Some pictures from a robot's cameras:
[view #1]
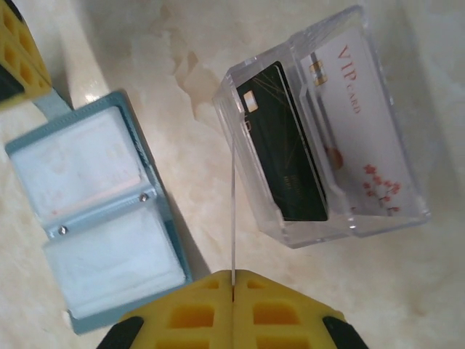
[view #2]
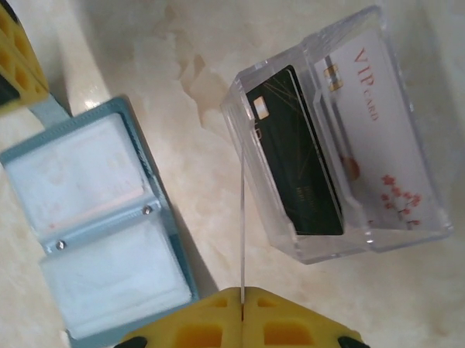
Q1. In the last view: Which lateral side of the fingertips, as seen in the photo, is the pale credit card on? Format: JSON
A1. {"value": "right"}

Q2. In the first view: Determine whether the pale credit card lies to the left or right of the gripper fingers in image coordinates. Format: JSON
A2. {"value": "right"}

